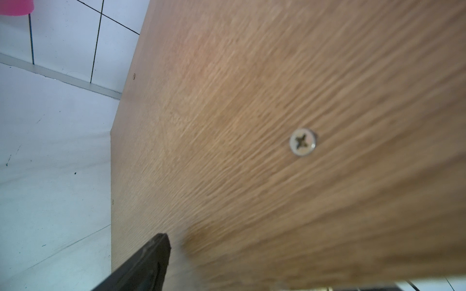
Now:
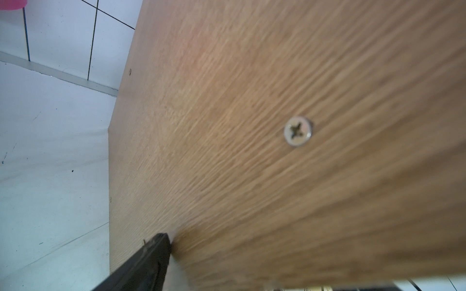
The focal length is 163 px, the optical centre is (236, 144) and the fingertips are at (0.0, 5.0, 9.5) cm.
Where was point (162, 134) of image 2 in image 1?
[167, 139]
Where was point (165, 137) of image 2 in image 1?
[170, 142]
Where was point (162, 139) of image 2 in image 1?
[167, 143]
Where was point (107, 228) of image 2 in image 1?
[109, 230]
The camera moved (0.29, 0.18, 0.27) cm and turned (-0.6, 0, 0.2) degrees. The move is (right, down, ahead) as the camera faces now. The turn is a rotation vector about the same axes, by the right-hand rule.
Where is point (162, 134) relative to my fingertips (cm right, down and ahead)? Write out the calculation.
Same point in image 1: (167, 139)
Lens distortion: small
Corrected for the turn = (167, 139) rotated by (0.6, 0, -0.2) degrees = (167, 138)
Shift in x = 167 - 162 = 5 px, too small to triangulate
Estimated depth ~ 12.4 cm
Right of the camera = (x - centre x) * depth / focal length = (162 - 236) * 12.4 / 163 = -5.6 cm
Down from the camera = (y - centre y) * depth / focal length = (134 - 144) * 12.4 / 163 = -0.8 cm
From the fingertips = (right, down, depth) - fingertips = (-5.6, -0.8, 12.4) - (0.0, 5.0, 9.5) = (-5.6, -5.8, 2.9) cm
Would closing now pinch that exact spot? no
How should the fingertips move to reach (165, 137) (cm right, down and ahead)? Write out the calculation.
Same point in image 1: (170, 142)
Lens distortion: small
Corrected for the turn = (170, 142) rotated by (0.6, 0, -0.2) degrees = (170, 141)
Shift in x = 170 - 165 = 5 px, too small to triangulate
Estimated depth ~ 11.9 cm
Right of the camera = (x - centre x) * depth / focal length = (165 - 236) * 11.9 / 163 = -5.2 cm
Down from the camera = (y - centre y) * depth / focal length = (137 - 144) * 11.9 / 163 = -0.5 cm
From the fingertips = (right, down, depth) - fingertips = (-5.2, -0.5, 11.9) - (0.0, 5.0, 9.5) = (-5.2, -5.5, 2.4) cm
Would closing now pinch that exact spot? no
